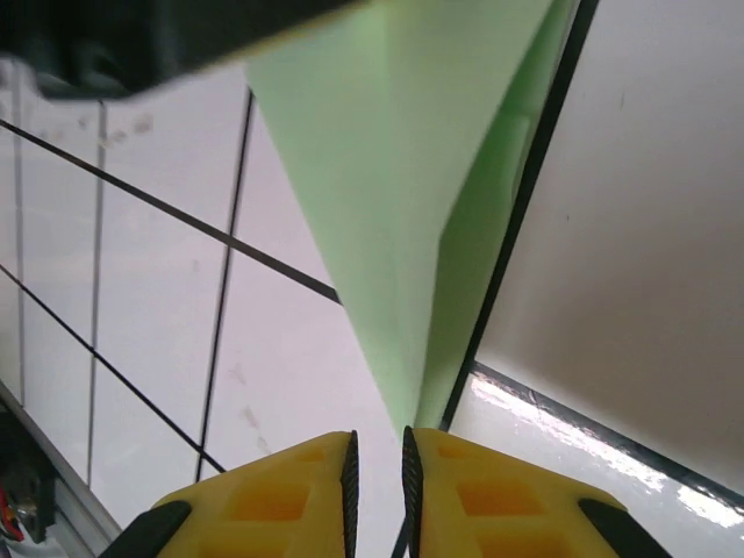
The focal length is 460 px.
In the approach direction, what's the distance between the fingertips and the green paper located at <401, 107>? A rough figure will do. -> About 0.06m.
